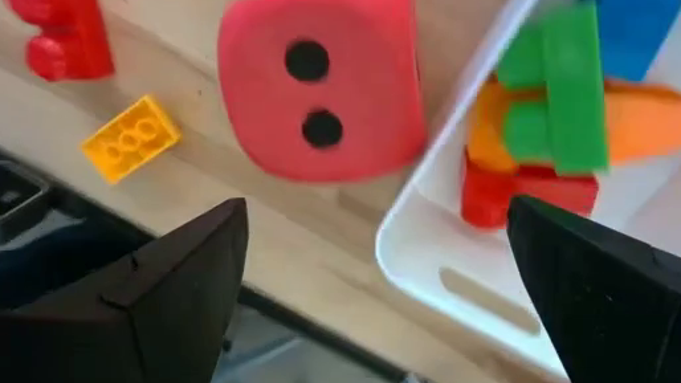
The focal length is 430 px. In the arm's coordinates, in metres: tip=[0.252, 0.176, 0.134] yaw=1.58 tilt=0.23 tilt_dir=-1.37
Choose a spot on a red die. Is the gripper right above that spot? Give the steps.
Red die: at (315, 43)
Where the gripper would land: (414, 131)
Error right in the picture: about -0.039 m
Error up in the picture: about 0.033 m
Picture right, in the arm's axes = (cos(yaw), sin(yaw)) = (cos(1.58), sin(1.58)) = (-0.009, 1.000)
Picture up, in the arm's axes = (-sin(yaw), cos(yaw)) = (-1.000, -0.009)
Move = error right * picture right + error up * picture up = -0.039 * (-0.009, 1.000) + 0.033 * (-1.000, -0.009) = (-0.033, -0.039) m
Target = tip + move = (0.252, 0.176) + (-0.033, -0.039) = (0.219, 0.137) m
Distance to move = sqrt((-0.033)^2 + (-0.039)^2) = 0.051 m
Lined up (within 0.02 m)? 0.051 >= 0.02, so no
